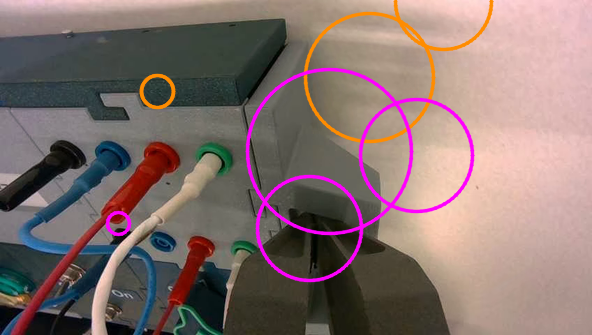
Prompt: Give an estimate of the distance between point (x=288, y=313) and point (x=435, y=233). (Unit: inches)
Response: About 8.0 inches.

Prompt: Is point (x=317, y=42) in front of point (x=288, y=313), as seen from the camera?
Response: No.

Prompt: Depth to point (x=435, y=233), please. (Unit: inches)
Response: About 9.2 inches.

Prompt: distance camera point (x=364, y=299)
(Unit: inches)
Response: About 2.8 inches.

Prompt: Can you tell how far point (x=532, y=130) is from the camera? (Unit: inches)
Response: About 6.6 inches.

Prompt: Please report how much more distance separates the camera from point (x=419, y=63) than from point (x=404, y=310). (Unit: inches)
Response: About 3.5 inches.

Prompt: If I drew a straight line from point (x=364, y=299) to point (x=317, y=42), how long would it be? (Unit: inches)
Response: About 5.3 inches.

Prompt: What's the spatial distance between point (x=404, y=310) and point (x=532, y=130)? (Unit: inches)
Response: About 6.2 inches.

